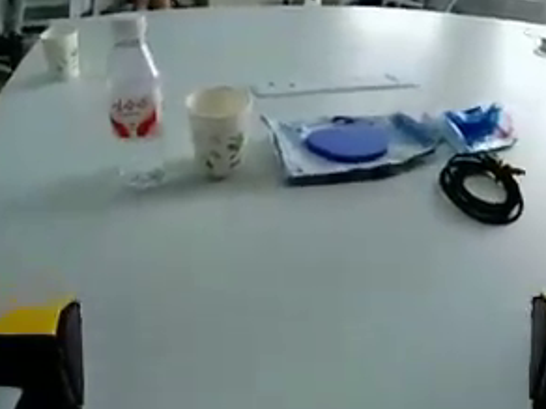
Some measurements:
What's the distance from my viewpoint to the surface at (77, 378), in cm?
Somewhere near 8.7 cm.
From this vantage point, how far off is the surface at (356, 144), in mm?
470 mm, roughly.
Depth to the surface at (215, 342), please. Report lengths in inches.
It's about 11.0 in away.
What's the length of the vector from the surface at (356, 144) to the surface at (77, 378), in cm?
About 42.8 cm, straight-line.
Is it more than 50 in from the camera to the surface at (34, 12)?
Yes.
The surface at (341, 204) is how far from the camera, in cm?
It's roughly 40.4 cm from the lens.
